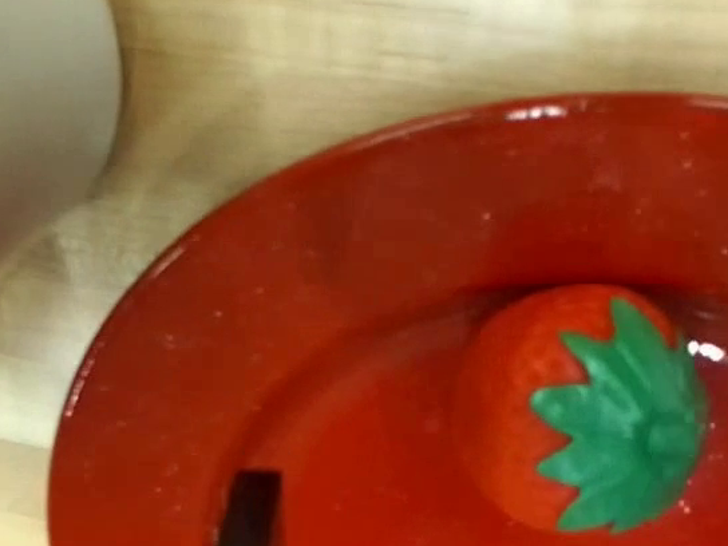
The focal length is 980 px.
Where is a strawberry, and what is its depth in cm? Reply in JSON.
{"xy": [578, 406], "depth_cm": 15.5}
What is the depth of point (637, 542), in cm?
21.1
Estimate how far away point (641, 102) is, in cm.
14.4
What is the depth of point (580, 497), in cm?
16.0
